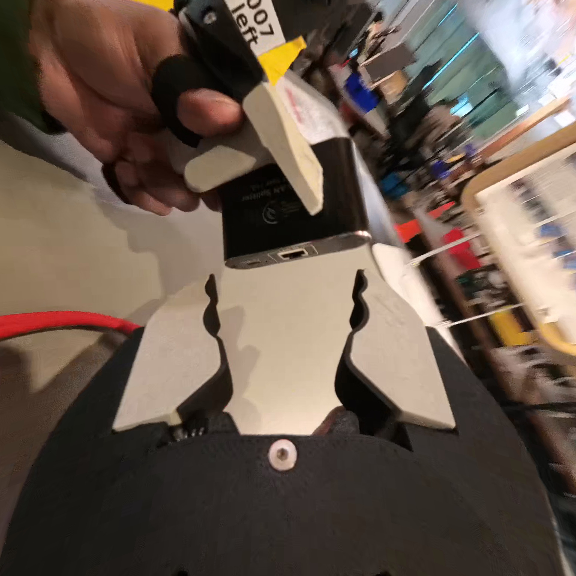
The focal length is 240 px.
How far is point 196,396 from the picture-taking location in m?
0.07

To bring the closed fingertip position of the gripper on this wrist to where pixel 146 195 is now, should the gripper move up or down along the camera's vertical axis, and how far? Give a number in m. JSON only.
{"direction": "up", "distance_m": 0.053}

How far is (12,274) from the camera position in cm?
13.7

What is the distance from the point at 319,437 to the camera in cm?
5.3

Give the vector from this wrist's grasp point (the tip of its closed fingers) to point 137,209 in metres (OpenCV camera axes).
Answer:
(-0.124, -0.057, 0.058)

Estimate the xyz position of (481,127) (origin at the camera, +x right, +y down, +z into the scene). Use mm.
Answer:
(3954, -3269, 4926)

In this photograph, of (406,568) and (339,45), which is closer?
(406,568)

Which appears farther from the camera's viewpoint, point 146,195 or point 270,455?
point 146,195

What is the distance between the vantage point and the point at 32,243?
0.490 feet

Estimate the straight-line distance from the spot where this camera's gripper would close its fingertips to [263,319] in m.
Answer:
0.10

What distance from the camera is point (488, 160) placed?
4.95 metres

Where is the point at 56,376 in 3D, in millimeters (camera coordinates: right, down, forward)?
(-125, 48, 130)

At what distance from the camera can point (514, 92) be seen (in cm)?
475.3

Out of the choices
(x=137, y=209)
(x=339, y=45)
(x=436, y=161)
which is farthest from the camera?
(x=436, y=161)

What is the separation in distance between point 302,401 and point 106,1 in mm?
280

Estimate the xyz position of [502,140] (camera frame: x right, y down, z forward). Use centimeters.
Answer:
(438.8, -301.6, 493.3)

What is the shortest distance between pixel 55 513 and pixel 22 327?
4.64 inches

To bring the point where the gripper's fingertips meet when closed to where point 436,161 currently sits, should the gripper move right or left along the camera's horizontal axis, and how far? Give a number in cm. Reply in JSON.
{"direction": "right", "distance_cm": 225.6}

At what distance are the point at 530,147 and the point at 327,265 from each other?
42.1 cm

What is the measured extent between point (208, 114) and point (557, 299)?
0.52 m

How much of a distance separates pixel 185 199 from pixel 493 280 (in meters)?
2.09

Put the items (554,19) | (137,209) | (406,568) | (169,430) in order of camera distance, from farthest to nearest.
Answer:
(554,19) > (137,209) > (169,430) > (406,568)

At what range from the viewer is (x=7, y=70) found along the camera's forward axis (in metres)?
0.13

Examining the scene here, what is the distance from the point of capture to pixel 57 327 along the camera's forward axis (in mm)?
139

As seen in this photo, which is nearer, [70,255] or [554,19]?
[70,255]

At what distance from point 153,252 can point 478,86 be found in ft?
23.48

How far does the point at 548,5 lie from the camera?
13.244ft
